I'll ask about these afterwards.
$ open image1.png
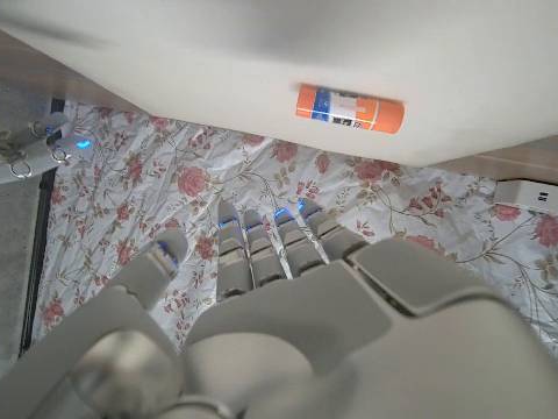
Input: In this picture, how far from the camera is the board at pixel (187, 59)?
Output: 26.3cm
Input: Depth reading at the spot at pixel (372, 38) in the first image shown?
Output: 17.6cm
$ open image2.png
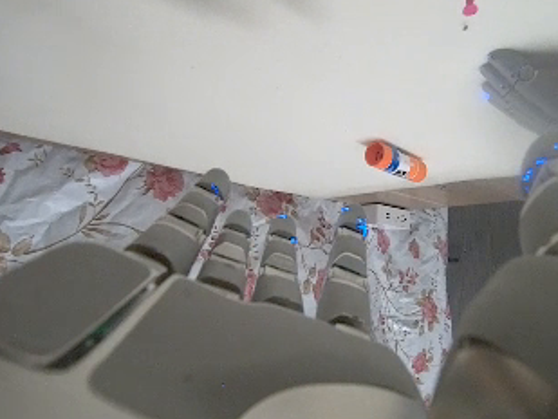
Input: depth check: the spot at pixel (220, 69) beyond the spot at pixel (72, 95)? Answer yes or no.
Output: no
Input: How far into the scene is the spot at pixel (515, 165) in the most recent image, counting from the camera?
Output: 49.8cm
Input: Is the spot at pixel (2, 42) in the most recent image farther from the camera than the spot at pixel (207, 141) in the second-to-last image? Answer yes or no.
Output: no
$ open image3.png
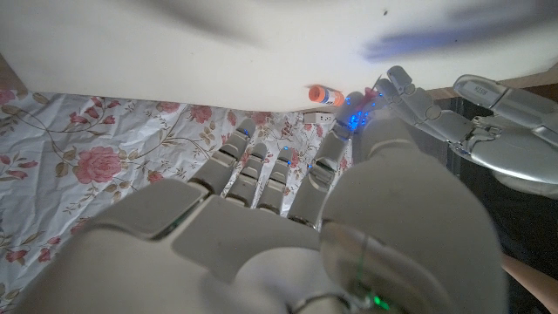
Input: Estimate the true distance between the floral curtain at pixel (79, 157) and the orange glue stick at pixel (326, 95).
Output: 54.5cm
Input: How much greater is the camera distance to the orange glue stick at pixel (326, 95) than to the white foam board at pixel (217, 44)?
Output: 18.4cm
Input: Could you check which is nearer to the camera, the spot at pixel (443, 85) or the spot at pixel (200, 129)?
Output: the spot at pixel (443, 85)
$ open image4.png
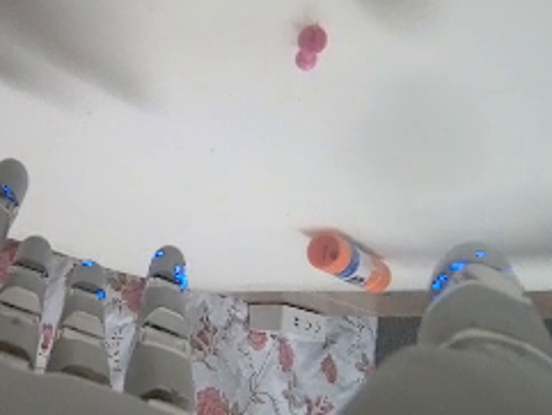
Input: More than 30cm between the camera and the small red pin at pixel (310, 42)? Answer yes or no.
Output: no
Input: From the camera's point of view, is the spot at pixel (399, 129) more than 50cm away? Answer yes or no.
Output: no
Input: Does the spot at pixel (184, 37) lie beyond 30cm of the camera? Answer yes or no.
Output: no
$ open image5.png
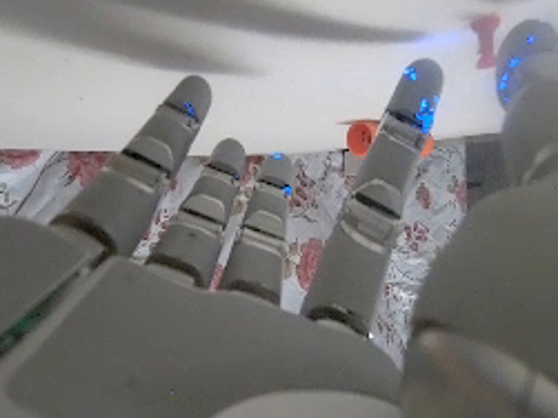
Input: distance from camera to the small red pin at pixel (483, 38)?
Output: 17.6cm
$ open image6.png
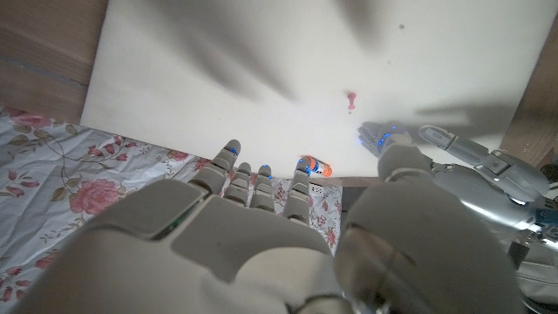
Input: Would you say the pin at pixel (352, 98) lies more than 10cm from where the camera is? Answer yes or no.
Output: yes
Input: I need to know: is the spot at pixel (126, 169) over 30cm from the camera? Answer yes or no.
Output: yes
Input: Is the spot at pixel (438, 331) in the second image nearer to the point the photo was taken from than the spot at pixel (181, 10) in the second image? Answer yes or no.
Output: no
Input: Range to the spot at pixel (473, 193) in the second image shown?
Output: 71.8cm
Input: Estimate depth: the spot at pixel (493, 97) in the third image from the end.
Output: 22.2cm
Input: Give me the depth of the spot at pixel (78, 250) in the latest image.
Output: 4.9cm
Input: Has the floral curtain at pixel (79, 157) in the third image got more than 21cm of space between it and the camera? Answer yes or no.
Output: yes
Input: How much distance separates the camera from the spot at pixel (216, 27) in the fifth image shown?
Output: 15.1cm
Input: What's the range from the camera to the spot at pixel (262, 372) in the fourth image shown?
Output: 90.5cm
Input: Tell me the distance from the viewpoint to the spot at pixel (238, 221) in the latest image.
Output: 6.6cm
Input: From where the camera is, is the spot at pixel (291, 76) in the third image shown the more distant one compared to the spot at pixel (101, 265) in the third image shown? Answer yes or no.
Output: yes
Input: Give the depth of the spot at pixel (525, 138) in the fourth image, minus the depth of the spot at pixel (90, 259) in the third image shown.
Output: 21.0cm
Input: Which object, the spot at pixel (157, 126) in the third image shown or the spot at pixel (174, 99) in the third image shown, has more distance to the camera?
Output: the spot at pixel (157, 126) in the third image shown
